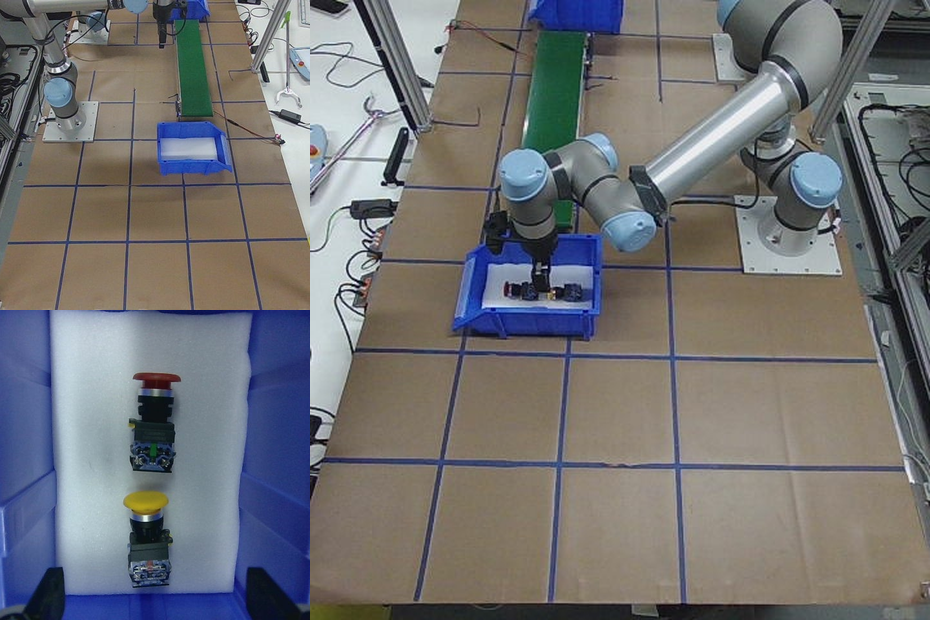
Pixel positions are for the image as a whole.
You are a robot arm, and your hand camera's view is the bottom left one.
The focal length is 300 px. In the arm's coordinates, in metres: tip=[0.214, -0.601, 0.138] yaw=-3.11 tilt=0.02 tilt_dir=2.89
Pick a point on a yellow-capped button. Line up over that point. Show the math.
Yellow-capped button: pixel (145, 530)
Going straight down, the gripper lands at: (148, 522)
Gap right in the image ≈ -0.002 m
Gap up in the image ≈ -0.006 m
Image right, in the arm's axes = (cos(yaw), sin(yaw)) = (cos(-3.11), sin(-3.11)) = (-1.000, -0.032)
Image up, in the arm's axes = (-sin(yaw), cos(yaw)) = (0.032, -1.000)
Move = gap right * image right + gap up * image up = -0.002 * (-1.000, -0.032) + (-0.006) * (0.032, -1.000) = (0.002, 0.006) m
Goal = tip + move = (0.214, -0.601) + (0.002, 0.006) = (0.216, -0.595) m
Length of the move = sqrt(0.002^2 + 0.006^2) = 0.006 m
Lined up to begin with (within 0.02 m)? 0.006 < 0.02, so yes
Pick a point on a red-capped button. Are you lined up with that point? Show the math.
Red-capped button: pixel (153, 419)
Going straight down, the gripper lands at: (148, 522)
Gap right in the image ≈ 0.005 m
Gap up in the image ≈ 0.085 m
Image right, in the arm's axes = (cos(yaw), sin(yaw)) = (cos(-3.11), sin(-3.11)) = (-1.000, -0.032)
Image up, in the arm's axes = (-sin(yaw), cos(yaw)) = (0.032, -1.000)
Move = gap right * image right + gap up * image up = 0.005 * (-1.000, -0.032) + 0.085 * (0.032, -1.000) = (-0.002, -0.085) m
Goal = tip + move = (0.214, -0.601) + (-0.002, -0.085) = (0.212, -0.686) m
Length of the move = sqrt((-0.002)^2 + (-0.085)^2) = 0.085 m
Lined up (within 0.02 m)? 0.085 >= 0.02, so no
